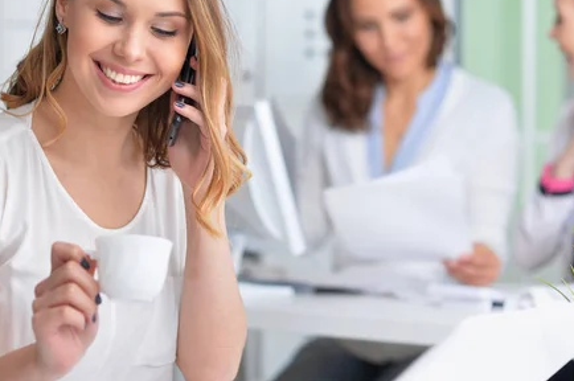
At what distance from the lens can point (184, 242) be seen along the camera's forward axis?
6.24 ft

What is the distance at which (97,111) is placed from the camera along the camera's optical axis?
1812 mm

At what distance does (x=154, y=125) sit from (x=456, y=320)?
2.67 ft

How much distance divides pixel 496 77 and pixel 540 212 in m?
1.17

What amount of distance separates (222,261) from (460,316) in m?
0.80

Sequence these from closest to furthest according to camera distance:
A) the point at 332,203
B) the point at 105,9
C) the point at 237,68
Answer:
the point at 105,9, the point at 237,68, the point at 332,203

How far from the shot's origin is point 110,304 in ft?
5.79

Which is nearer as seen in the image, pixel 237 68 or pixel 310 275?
pixel 237 68

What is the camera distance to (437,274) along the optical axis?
3015 mm

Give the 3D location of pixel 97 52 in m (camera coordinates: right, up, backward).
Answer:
(-0.25, 0.18, -1.68)

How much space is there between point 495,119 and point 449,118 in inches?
5.3

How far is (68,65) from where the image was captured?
70.9 inches

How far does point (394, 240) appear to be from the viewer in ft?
9.51

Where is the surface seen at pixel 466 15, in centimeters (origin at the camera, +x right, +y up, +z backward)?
(63, 62, -443)

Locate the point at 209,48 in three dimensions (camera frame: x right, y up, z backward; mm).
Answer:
(-105, 193, -1711)

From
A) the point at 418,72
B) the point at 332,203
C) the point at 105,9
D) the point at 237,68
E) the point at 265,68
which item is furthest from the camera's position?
the point at 265,68

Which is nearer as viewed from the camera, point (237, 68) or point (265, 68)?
point (237, 68)

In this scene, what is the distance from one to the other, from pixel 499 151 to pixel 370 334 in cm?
101

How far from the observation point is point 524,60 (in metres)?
4.13

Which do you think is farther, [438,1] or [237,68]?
[438,1]

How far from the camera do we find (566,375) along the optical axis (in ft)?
8.57

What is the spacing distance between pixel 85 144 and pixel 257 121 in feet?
3.13

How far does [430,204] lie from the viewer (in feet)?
9.16
